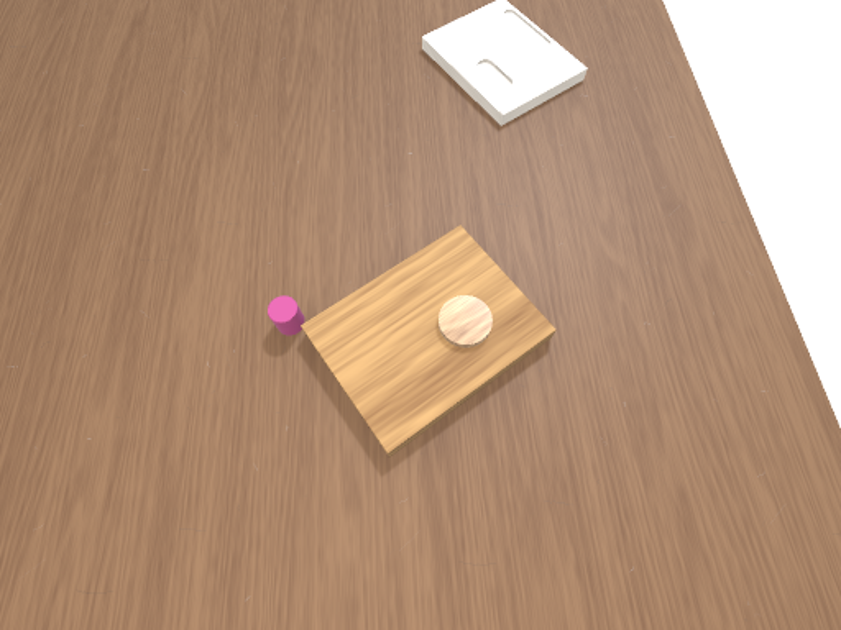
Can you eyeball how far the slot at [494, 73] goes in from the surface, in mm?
5
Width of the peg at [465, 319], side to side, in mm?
49
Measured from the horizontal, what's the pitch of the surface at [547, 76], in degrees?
0
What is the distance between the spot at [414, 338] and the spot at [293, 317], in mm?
113
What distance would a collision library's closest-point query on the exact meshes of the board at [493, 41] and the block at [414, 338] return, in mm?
164
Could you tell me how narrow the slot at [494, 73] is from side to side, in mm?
20
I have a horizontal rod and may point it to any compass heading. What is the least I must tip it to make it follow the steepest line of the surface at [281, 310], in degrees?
1
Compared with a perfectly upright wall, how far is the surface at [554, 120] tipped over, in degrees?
90
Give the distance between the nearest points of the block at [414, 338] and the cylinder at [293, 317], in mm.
6
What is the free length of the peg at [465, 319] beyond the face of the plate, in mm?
8
